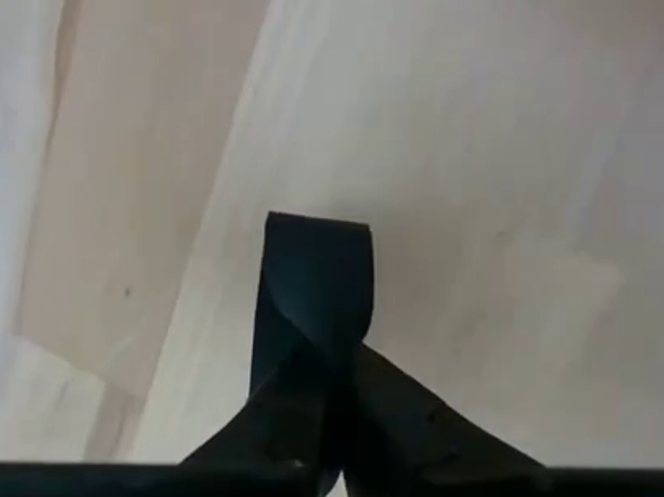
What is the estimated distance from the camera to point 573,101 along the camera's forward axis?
111mm

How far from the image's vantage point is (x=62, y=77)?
12.8 cm

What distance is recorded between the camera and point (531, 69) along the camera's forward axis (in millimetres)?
111

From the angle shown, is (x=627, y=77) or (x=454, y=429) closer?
(x=454, y=429)

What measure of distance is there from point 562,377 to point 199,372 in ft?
0.29

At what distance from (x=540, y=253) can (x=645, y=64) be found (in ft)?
0.13

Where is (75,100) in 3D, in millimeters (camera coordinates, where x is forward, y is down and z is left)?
(129, -38, 65)

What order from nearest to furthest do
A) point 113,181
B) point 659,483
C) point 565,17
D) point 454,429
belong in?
point 659,483, point 454,429, point 565,17, point 113,181

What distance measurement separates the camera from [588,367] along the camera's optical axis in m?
0.12

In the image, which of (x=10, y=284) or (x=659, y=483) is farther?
(x=10, y=284)

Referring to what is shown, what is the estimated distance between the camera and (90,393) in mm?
144

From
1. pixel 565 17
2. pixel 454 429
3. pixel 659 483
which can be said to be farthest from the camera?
pixel 565 17

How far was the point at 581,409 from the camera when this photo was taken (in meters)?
0.12

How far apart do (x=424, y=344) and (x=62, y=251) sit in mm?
98

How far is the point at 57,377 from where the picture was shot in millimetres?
145

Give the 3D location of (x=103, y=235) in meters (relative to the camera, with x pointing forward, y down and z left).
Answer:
(0.134, -0.003, 0.060)

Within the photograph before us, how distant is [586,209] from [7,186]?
0.14m

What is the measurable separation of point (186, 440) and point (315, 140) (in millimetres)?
88

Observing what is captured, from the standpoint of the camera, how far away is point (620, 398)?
0.393 ft

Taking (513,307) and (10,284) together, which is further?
(10,284)

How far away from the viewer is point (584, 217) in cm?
11.5

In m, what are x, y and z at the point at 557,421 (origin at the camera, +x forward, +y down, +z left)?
(0.123, 0.039, -0.051)
